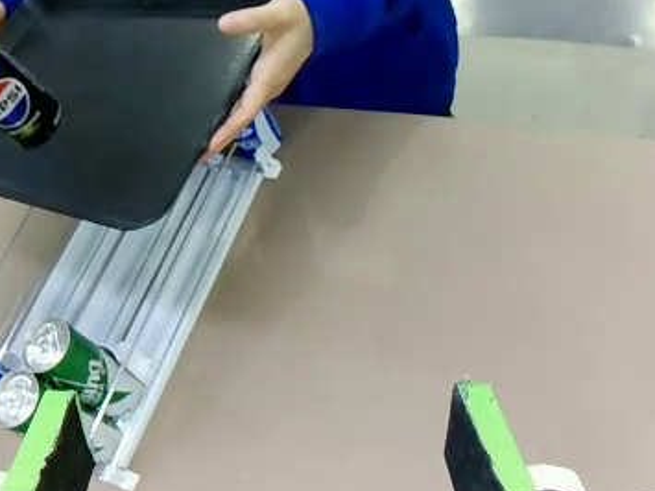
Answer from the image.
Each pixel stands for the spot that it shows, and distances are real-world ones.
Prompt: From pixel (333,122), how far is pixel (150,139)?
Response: 0.249 m.

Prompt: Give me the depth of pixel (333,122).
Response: 0.748 m.

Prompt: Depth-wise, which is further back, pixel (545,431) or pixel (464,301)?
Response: Pixel (464,301).

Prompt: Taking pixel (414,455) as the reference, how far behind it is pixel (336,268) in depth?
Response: 0.115 m.

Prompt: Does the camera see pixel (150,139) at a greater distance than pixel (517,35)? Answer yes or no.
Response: No.

